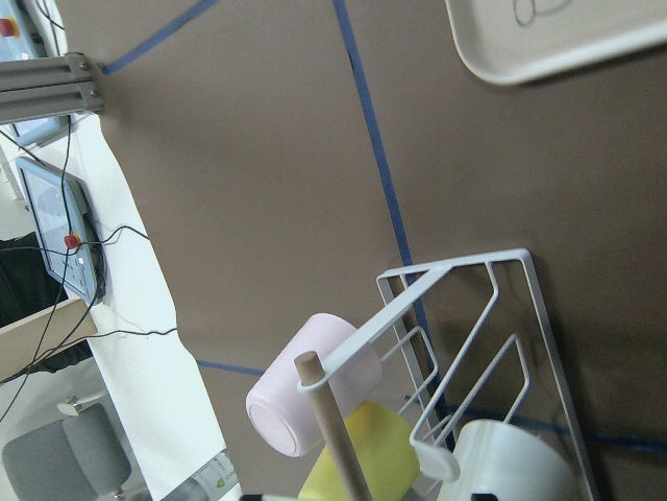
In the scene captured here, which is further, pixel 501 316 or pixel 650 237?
pixel 501 316

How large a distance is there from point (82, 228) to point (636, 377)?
38.33 inches

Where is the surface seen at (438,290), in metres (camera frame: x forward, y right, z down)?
(0.405, 0.087, 0.031)

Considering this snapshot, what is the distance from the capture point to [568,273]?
0.333 meters

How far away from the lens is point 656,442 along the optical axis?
33.8 cm

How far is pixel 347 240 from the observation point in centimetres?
44.6

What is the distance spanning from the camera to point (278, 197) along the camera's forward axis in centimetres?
48.0

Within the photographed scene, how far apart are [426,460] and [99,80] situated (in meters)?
0.568

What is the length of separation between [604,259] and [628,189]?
0.049 metres

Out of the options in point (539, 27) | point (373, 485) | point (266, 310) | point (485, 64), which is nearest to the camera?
point (539, 27)

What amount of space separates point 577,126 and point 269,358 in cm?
42.6

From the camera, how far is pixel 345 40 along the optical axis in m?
0.369

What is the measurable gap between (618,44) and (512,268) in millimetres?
158

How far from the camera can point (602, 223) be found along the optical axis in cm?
30.9

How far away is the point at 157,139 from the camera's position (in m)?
0.563

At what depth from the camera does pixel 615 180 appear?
295mm

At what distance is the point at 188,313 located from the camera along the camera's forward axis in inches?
26.49

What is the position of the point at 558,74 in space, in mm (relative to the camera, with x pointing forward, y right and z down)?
(293, 135, -108)

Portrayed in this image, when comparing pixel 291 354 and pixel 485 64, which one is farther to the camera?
pixel 291 354

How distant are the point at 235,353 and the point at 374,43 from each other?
0.429m

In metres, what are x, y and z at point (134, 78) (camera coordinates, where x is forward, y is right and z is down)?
(0.545, -0.224, -0.196)

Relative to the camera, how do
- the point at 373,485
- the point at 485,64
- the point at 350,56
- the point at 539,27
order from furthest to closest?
1. the point at 350,56
2. the point at 373,485
3. the point at 485,64
4. the point at 539,27

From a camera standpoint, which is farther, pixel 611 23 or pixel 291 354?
pixel 291 354
